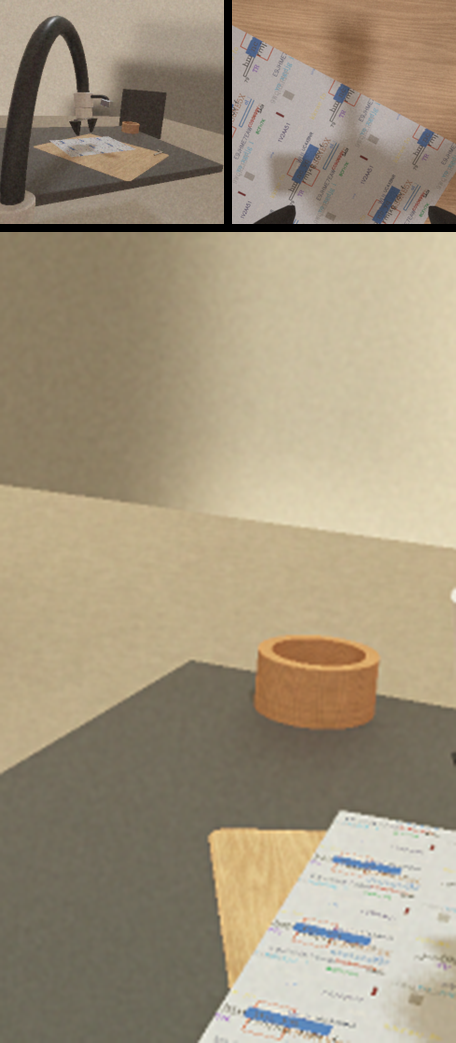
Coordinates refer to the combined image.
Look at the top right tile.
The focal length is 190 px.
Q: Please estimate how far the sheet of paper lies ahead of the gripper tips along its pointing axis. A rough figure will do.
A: 0.06 m
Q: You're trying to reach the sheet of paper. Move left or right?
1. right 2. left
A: 2
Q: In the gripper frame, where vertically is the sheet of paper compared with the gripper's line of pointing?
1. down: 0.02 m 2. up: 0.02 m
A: 2
